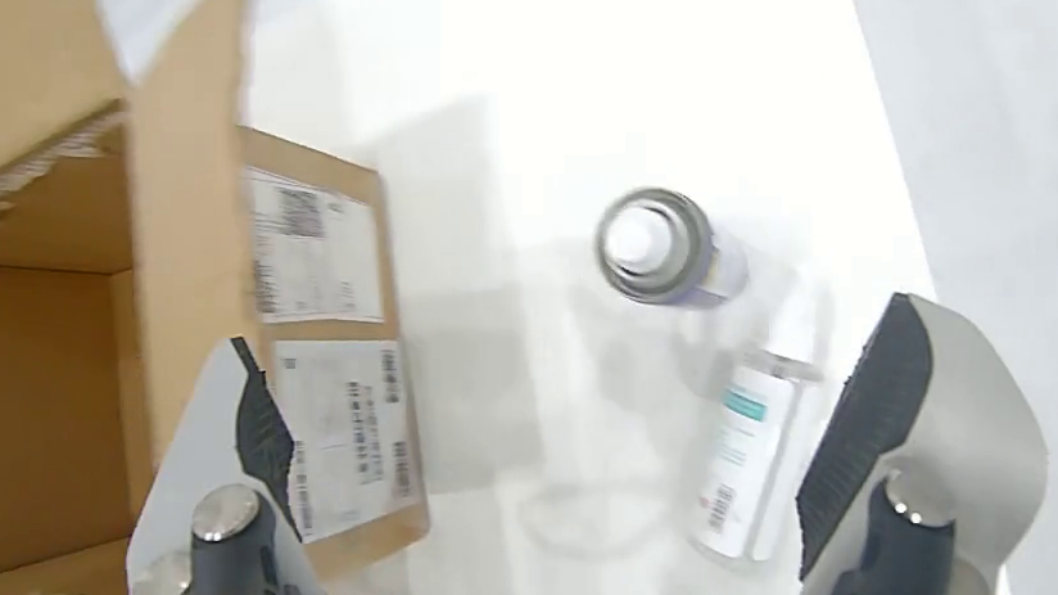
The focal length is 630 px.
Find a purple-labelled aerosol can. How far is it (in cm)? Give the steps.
Location: (659, 246)
Edges: (666, 304), (677, 192)
Span in the image = √((677 - 666)² + (304 - 192)²) = 113 px
Actual span ≈ 4.2 cm
Depth = focal length × actual span / span in the image = 630 × 4.2 / 113 = 23.4 cm
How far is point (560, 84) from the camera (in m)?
0.353
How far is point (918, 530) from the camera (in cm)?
7.0
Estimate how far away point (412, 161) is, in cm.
39.4
